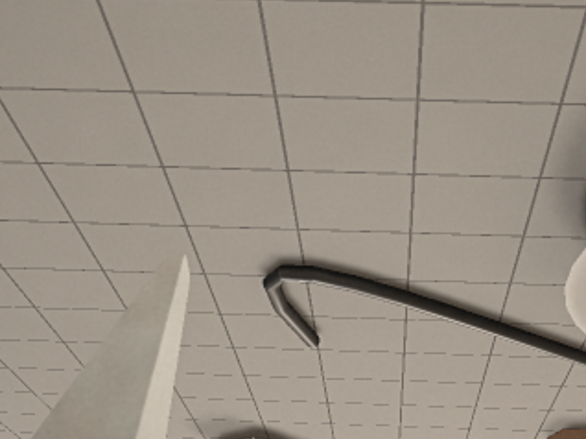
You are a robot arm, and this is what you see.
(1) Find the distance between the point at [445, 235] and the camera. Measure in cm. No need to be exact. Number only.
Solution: 25
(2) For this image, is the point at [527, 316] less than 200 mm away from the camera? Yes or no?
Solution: no
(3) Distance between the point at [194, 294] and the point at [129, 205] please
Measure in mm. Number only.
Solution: 58
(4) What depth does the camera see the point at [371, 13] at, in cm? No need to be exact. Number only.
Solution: 17
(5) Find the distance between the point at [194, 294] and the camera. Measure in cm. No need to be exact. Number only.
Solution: 30
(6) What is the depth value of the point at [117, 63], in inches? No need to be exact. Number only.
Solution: 8
